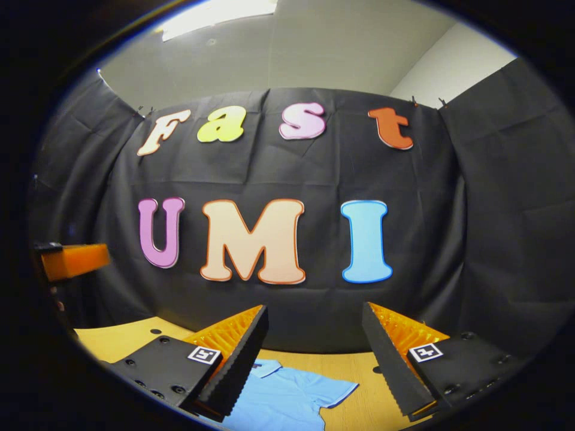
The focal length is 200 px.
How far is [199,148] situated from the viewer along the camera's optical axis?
0.578m

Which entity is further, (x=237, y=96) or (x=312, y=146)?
(x=237, y=96)

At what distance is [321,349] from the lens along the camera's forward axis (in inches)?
17.90

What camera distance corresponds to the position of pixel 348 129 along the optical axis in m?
0.521

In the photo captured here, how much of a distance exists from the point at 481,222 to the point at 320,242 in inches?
20.90

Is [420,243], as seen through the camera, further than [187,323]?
No

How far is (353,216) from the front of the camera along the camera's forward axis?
0.491 meters

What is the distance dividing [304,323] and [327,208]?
1.252ft

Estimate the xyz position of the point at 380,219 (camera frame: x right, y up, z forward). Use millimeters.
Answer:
(256, -13, 485)

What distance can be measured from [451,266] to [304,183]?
0.580 meters

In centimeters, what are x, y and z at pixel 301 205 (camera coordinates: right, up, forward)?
(3.6, 3.1, 50.1)

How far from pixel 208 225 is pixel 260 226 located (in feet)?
0.537

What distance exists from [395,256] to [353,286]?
0.519 feet

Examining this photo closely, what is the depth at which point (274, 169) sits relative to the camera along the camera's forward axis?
0.526m

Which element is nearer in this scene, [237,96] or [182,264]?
[182,264]

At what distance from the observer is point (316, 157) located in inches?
20.32

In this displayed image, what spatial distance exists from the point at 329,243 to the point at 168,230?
0.510 m

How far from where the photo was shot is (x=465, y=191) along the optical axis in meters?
0.439

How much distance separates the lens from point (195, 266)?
0.534 metres

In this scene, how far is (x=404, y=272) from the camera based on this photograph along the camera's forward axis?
0.468 meters

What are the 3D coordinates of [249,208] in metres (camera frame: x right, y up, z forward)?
(-0.106, 0.024, 0.525)
